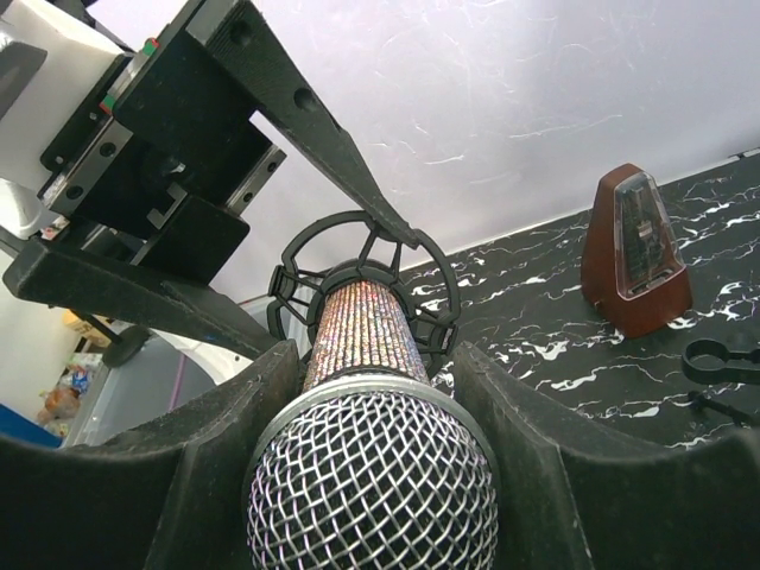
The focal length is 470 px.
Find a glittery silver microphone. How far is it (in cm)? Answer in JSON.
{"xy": [375, 472], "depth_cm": 8.7}
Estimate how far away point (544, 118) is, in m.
0.681
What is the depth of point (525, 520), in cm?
7.9
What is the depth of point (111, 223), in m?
0.193
